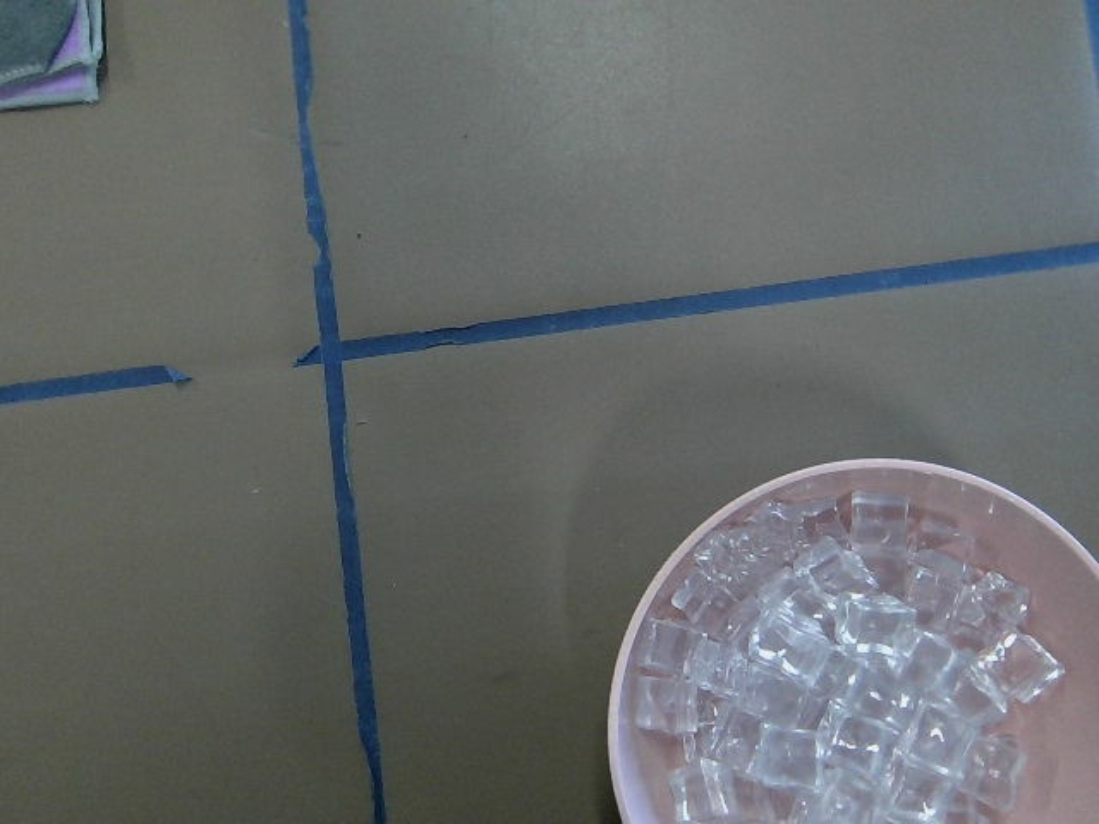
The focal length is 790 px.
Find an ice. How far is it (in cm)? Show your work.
Pixel: (1020, 668)
Endpoints: (999, 687), (1039, 645)
Apparent size = √((1039 − 999)² + (687 − 645)²) = 58 px
Physical size ≈ 2.5 cm
Depth = focal length × physical size / apparent size = 790 × 2.5 / 58 = 34.1 cm
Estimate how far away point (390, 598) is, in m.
0.399
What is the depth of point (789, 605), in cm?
34.0
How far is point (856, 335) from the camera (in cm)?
39.6
